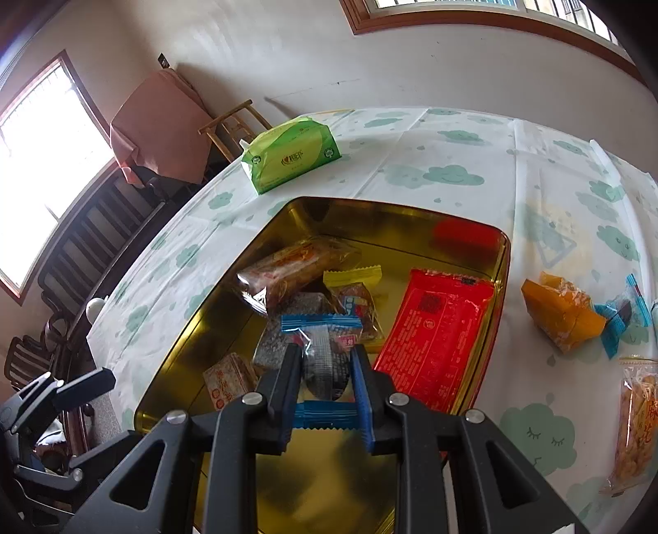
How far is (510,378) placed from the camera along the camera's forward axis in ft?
0.38

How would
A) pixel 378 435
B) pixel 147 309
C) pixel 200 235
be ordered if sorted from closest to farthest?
pixel 378 435, pixel 147 309, pixel 200 235

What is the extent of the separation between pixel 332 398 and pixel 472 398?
0.06m

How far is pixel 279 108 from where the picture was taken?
1.34 meters

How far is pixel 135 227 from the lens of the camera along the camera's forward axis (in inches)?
77.11

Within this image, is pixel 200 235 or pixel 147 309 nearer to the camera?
pixel 147 309

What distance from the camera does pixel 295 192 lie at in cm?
31.6

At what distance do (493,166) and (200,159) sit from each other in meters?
2.22

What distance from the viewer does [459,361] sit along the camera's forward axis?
123 mm

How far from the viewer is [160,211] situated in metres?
1.74

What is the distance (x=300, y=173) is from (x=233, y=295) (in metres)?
0.23

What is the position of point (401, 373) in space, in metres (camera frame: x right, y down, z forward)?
(0.043, 0.050, 0.131)

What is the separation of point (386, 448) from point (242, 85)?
1.97 m

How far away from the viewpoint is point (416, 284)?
6.47 inches

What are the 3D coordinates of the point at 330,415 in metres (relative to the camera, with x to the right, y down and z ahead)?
(0.003, 0.057, 0.099)

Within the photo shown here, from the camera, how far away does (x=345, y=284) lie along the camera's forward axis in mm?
174

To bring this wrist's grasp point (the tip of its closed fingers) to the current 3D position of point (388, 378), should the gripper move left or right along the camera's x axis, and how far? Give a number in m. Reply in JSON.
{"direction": "right", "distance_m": 0.024}

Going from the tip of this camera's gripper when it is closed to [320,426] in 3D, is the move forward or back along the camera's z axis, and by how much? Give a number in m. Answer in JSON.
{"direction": "back", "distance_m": 0.031}

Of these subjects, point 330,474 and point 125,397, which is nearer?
point 330,474

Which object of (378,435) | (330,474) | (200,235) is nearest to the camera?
(378,435)

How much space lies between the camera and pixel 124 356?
253 millimetres

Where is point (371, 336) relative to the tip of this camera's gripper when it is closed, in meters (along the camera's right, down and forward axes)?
(0.029, -0.003, 0.029)

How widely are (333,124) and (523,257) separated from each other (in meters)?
0.45

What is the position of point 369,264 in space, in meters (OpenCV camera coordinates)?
(0.036, -0.016, 0.204)

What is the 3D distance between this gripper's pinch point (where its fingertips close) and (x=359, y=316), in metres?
0.04

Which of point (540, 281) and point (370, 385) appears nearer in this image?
point (370, 385)

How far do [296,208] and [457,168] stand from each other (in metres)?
0.20
